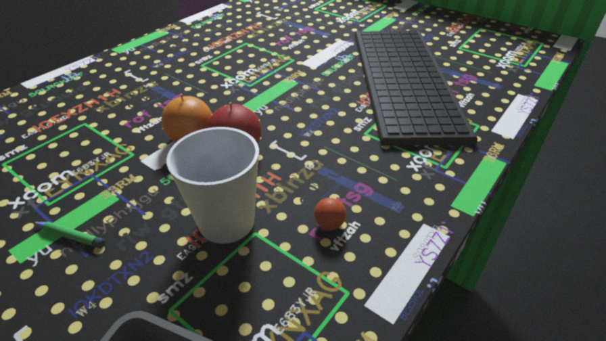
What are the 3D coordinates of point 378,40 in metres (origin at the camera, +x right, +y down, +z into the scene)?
(0.143, -0.246, 0.776)

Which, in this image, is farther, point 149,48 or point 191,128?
point 149,48

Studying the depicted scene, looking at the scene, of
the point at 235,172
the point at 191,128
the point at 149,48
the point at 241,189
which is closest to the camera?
the point at 241,189

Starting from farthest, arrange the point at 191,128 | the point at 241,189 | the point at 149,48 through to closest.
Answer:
1. the point at 149,48
2. the point at 191,128
3. the point at 241,189

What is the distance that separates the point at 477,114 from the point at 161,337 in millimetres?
523

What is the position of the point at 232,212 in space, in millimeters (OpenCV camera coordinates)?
(-70, 42, 402)

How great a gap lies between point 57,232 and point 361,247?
0.33m

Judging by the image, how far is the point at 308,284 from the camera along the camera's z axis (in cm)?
40.0

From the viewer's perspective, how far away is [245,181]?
38.3cm

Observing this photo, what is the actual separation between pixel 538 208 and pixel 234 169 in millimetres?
1623

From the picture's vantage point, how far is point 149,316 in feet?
1.09

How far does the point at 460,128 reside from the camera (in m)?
0.56

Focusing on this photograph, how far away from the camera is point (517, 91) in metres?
0.67

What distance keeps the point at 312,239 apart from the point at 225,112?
196 millimetres

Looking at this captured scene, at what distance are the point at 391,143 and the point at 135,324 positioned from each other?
14.85 inches

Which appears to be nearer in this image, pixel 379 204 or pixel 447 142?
pixel 379 204

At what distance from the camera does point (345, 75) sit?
2.334 feet

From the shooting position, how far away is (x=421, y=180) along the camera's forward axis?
0.51 meters

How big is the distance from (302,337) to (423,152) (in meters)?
0.30

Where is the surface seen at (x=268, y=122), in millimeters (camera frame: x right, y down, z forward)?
(-51, -72, 608)

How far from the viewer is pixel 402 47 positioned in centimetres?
75.3

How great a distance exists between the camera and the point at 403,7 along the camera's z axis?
94.9cm

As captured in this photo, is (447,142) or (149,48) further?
(149,48)
